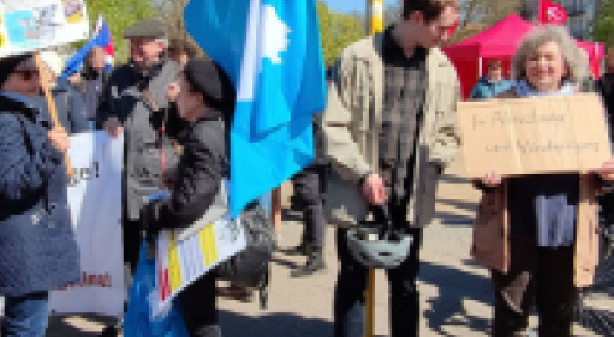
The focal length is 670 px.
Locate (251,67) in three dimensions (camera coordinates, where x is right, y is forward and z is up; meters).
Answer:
(-0.25, 2.99, 0.45)

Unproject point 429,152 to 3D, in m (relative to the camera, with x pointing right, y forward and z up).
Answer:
(0.62, 3.40, 0.08)

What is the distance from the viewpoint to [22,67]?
10.0 ft

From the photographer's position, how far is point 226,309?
496 cm

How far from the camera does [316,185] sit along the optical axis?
6144 mm

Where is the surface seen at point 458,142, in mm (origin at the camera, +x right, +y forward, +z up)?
(781, 3448, 136)

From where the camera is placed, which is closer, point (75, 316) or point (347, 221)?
point (347, 221)

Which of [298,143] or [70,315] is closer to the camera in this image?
[298,143]

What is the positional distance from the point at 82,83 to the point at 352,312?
4.93 metres

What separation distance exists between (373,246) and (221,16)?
4.32ft

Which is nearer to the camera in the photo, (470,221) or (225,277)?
(225,277)

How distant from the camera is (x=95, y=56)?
23.6 feet

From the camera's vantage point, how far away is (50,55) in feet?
19.6

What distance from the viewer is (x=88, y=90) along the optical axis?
22.9 ft

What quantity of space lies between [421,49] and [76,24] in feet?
5.77

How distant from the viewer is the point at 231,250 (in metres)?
3.03

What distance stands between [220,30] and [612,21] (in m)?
44.5

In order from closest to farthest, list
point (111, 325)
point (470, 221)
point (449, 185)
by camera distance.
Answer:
1. point (111, 325)
2. point (470, 221)
3. point (449, 185)

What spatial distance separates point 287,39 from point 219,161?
631mm

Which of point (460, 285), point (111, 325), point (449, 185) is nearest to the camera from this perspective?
point (111, 325)

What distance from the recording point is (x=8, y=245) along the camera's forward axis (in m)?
2.95

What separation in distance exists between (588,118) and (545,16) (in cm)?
834

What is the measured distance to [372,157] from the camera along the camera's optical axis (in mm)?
3380
